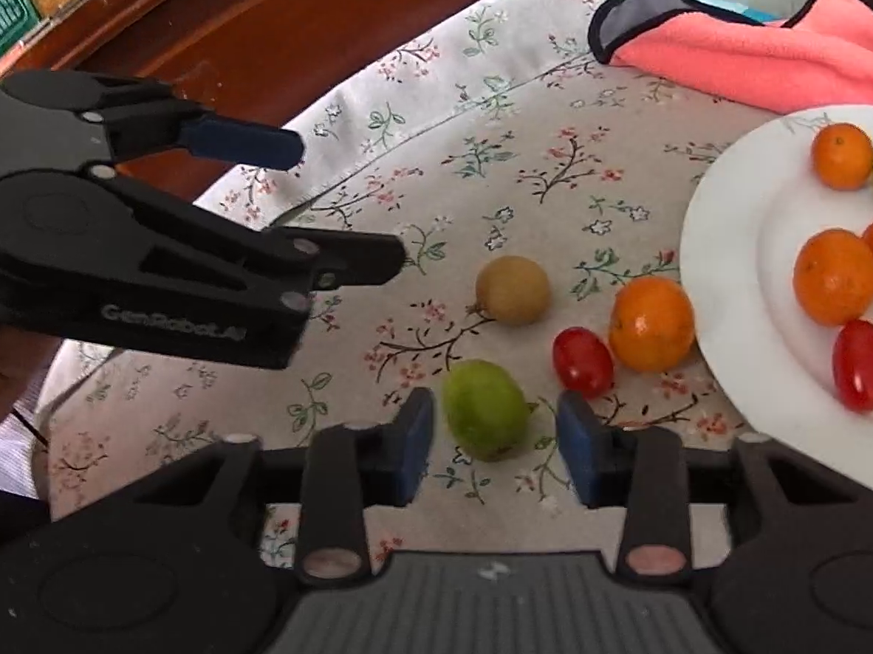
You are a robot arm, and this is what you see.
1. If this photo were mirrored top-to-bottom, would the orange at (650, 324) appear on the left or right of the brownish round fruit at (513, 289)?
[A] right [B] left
[A]
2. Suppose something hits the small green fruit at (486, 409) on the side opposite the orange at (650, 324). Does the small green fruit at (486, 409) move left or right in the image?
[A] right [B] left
[A]
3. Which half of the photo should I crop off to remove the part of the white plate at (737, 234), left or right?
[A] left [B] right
[B]
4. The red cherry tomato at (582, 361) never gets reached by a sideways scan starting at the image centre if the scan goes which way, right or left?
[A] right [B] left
[B]
